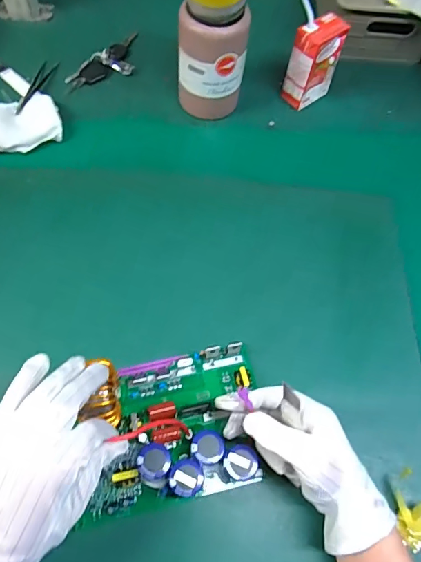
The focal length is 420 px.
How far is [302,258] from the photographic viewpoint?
52.0 cm

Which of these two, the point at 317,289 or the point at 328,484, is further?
the point at 317,289

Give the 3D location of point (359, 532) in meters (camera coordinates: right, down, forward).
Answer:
(0.116, 0.196, 0.332)

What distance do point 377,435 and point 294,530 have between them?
0.425ft

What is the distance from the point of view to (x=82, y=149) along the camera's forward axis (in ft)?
1.913

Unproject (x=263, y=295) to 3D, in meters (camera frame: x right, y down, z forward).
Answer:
(0.063, 0.017, 0.502)

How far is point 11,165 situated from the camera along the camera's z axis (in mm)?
555

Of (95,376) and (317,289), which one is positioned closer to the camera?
(95,376)

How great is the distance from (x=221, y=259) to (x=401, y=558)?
33.7 cm

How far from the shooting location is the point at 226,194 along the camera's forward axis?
0.581m

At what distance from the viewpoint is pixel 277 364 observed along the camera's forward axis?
0.469m

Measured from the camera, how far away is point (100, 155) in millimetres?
583

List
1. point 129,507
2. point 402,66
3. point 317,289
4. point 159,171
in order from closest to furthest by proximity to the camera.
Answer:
1. point 129,507
2. point 317,289
3. point 159,171
4. point 402,66

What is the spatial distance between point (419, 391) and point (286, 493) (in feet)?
0.604

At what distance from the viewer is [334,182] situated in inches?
23.23

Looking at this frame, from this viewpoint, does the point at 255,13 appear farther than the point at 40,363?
Yes

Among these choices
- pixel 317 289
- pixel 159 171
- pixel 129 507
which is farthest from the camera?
pixel 159 171

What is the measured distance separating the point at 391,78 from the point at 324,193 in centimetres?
26.0

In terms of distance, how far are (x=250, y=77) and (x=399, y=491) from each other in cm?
58.9

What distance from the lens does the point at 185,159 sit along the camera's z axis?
605 millimetres

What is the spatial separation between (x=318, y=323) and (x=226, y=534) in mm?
239

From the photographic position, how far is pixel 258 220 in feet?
1.805

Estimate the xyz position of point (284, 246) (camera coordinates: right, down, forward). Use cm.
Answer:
(9.1, -4.3, 52.6)
